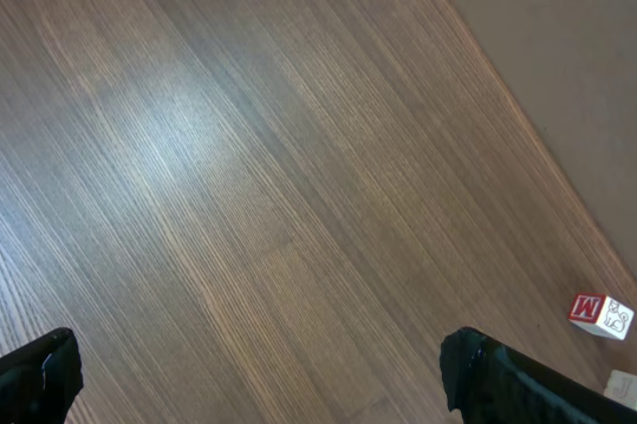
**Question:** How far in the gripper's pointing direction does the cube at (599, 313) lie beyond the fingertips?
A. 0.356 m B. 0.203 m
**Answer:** B

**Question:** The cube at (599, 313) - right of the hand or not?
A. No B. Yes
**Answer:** B

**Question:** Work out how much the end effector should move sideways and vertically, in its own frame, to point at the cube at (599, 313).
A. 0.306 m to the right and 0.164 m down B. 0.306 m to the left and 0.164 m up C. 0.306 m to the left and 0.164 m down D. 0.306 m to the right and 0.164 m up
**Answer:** A

